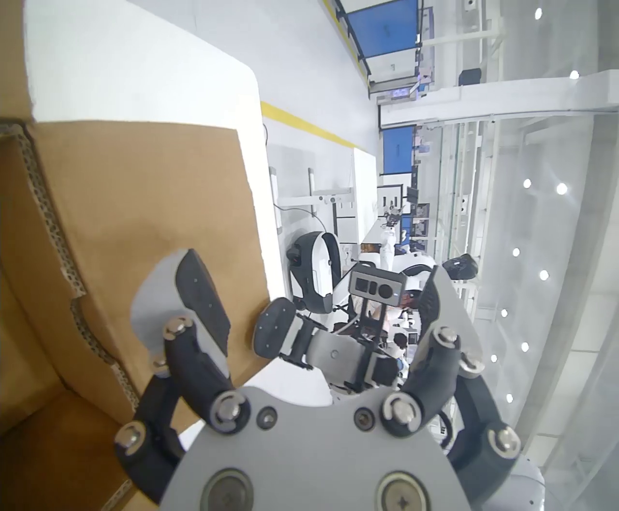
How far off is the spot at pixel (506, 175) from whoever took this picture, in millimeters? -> Approx. 4649 mm.
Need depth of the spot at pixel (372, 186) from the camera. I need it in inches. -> Approx. 74.4 in.
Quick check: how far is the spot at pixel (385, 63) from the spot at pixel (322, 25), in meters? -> Approx. 1.964 m.
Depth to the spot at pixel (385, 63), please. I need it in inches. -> Approx. 149.4 in.
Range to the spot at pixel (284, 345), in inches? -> Approx. 9.1 in.
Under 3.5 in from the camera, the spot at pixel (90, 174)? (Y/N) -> N.
